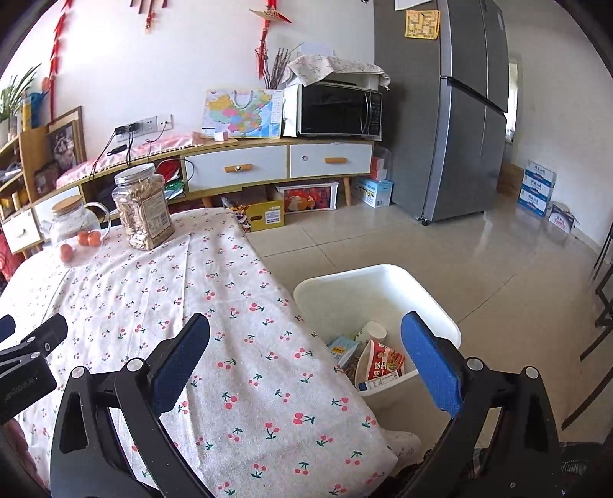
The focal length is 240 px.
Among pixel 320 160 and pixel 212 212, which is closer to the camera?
pixel 212 212

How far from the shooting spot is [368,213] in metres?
1.299

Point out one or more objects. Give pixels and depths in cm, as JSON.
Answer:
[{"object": "white bin", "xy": [384, 284], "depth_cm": 45.1}]

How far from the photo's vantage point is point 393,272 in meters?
0.439

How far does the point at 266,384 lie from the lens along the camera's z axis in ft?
0.642

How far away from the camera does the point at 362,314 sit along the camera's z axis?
0.483 meters

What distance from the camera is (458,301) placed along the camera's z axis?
0.712 metres

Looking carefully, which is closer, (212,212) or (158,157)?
(212,212)

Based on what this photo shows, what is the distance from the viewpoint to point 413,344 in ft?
0.304

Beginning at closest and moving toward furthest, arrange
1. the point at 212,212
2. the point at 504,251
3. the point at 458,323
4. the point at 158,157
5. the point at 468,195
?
the point at 212,212 < the point at 458,323 < the point at 158,157 < the point at 504,251 < the point at 468,195

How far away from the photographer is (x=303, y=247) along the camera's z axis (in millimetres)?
997

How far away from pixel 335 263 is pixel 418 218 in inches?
26.24

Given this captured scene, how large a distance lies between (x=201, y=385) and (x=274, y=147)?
1.024 metres

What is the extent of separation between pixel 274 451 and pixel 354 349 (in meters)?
0.364

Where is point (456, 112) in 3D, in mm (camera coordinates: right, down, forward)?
(736, -678, 844)

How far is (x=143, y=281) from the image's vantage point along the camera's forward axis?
1.005 feet

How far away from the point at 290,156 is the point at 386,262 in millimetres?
652

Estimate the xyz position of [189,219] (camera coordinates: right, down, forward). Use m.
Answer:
(-0.259, -0.068, 0.477)
